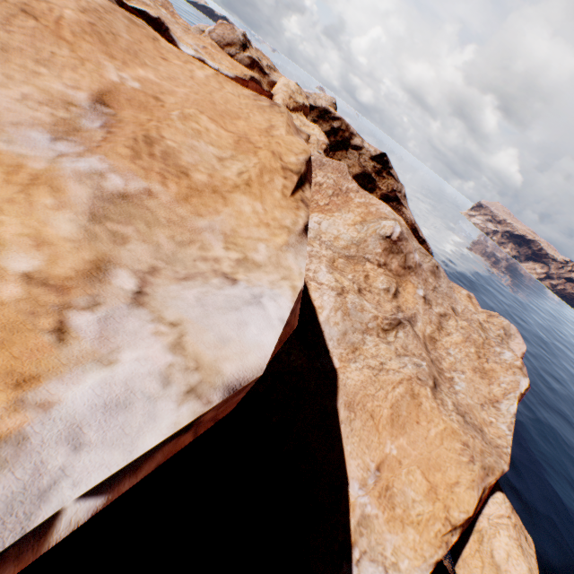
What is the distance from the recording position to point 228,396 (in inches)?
115

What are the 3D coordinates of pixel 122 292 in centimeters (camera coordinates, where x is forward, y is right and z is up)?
(315, -181, -6)

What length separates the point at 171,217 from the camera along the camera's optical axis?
4.32m

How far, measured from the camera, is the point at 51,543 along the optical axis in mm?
1862

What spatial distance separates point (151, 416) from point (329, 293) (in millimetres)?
15743

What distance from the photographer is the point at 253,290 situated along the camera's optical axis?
4070 millimetres

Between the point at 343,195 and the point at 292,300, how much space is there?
2294cm

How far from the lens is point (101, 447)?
220cm

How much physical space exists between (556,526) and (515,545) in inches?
676

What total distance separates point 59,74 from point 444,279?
86.6ft

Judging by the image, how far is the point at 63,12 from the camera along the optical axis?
18.2 feet

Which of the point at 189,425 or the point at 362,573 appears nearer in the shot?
the point at 189,425

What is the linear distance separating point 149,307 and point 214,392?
47.3 inches

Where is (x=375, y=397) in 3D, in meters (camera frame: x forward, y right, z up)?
(13.72, 4.22, -5.29)

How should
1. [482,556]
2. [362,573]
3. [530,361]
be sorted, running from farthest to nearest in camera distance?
[530,361] > [482,556] > [362,573]

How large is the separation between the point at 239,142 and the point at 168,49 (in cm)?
381

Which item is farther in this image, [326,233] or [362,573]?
[326,233]

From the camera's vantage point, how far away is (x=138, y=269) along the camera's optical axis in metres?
3.50

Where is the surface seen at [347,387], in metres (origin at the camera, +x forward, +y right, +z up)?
(13.94, 2.94, -4.90)

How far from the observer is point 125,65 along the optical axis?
19.0ft

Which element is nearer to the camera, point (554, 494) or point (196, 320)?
point (196, 320)

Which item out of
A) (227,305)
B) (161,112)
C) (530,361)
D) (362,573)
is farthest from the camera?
(530,361)

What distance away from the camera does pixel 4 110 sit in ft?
12.6
